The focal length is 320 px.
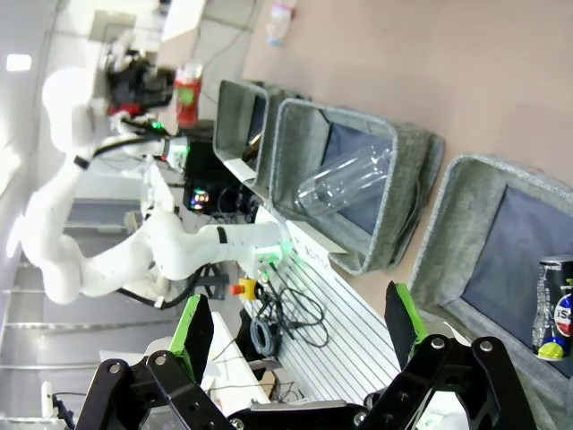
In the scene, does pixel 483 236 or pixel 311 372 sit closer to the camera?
pixel 483 236

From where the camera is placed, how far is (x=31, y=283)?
11.235 feet

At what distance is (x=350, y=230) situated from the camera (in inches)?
22.88

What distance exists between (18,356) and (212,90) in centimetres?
364.5

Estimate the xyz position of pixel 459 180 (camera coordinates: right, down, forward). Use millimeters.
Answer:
(197, -47, 334)

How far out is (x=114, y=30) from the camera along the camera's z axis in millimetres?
3877

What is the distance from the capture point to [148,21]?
402.2 cm

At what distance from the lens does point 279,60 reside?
31.58 inches

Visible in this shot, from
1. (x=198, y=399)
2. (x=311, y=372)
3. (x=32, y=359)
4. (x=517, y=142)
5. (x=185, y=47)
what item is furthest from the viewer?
(x=32, y=359)

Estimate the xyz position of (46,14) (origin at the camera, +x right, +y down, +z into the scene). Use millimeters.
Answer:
(-3536, -3042, 3116)

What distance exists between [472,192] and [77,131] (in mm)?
719

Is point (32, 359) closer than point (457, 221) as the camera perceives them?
No

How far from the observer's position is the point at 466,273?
39.1 centimetres

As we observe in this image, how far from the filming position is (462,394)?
92 mm

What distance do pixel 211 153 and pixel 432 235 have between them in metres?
1.856

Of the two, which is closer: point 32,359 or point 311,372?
point 311,372

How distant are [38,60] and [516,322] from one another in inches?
225.54

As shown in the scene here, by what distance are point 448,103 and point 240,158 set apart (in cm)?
63.7

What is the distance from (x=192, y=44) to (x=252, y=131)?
3.799ft

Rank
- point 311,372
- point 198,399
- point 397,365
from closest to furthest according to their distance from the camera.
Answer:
point 198,399
point 397,365
point 311,372

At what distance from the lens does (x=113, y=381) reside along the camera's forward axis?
83 millimetres

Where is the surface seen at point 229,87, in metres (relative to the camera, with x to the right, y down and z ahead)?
(-0.153, -0.362, 0.822)

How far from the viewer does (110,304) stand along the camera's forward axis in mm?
3752
